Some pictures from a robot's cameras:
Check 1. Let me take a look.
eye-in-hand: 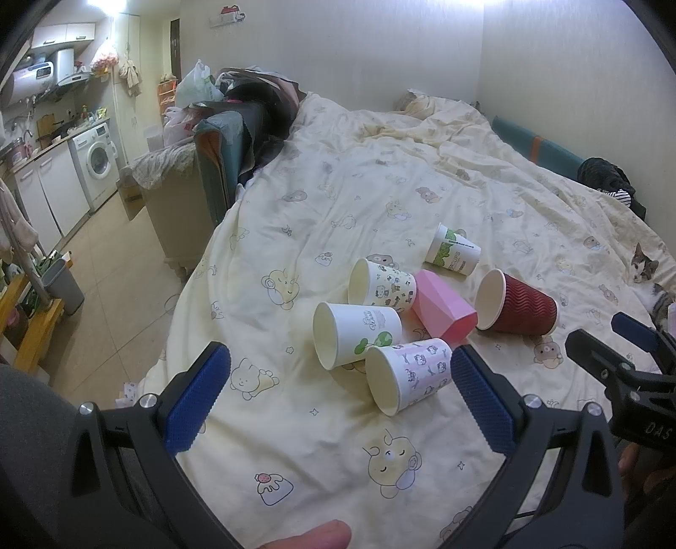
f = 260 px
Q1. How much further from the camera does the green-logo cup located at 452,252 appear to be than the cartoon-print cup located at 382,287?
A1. 0.079 m

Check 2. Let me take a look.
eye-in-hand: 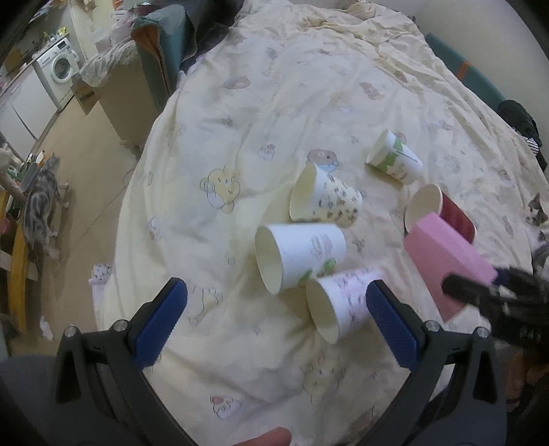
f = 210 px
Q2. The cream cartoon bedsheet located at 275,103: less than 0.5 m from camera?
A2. yes

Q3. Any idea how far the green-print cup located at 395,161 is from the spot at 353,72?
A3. 0.365 m

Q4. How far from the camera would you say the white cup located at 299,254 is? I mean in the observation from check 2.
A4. 0.186 m

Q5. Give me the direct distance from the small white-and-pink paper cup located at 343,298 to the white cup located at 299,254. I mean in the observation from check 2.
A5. 0.057 m

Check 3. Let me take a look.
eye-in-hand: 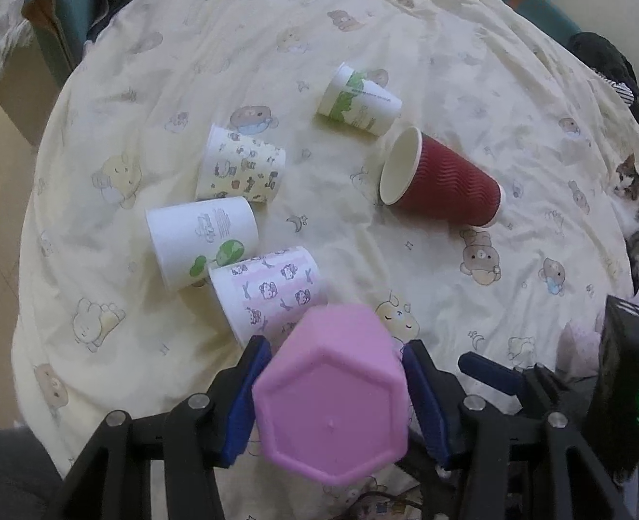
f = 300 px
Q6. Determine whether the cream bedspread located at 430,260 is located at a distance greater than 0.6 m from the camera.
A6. no

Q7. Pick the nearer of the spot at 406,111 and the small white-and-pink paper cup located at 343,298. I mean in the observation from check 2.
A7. the small white-and-pink paper cup located at 343,298

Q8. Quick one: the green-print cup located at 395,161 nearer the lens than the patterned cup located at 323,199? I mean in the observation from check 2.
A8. no

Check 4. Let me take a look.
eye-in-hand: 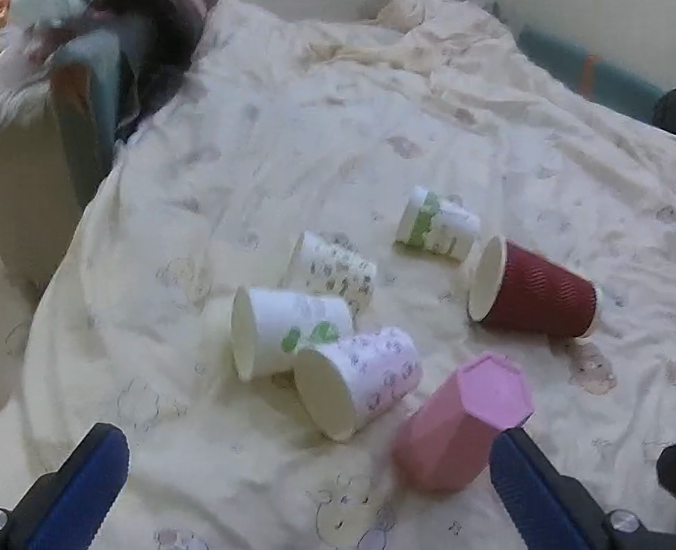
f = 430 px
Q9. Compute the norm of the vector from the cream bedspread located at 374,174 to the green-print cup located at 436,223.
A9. 0.184 m

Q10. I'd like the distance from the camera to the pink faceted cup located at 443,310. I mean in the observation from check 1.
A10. 0.281 m

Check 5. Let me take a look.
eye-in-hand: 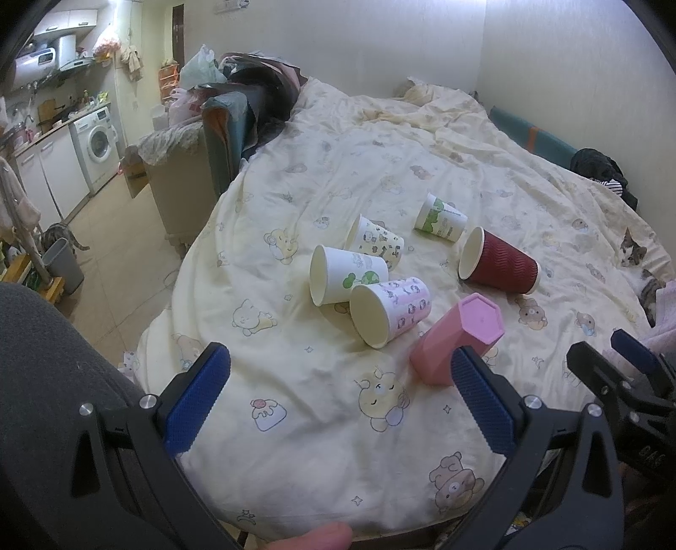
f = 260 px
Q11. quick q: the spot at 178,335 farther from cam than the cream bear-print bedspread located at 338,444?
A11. yes

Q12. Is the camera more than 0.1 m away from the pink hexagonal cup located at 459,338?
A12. yes

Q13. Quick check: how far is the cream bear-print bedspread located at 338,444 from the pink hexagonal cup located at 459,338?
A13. 0.136 m

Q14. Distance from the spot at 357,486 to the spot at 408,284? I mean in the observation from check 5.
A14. 0.208 m

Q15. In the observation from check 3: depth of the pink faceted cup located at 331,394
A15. 0.080 m

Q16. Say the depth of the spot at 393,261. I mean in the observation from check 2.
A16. 0.259 m

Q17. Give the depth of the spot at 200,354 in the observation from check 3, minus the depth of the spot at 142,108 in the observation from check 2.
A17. -0.374 m

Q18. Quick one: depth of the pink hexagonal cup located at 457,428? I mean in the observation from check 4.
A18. 0.220 m

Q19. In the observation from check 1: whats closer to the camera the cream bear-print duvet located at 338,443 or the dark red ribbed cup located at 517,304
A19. the cream bear-print duvet

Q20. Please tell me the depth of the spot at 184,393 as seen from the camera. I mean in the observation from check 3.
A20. 0.189 m

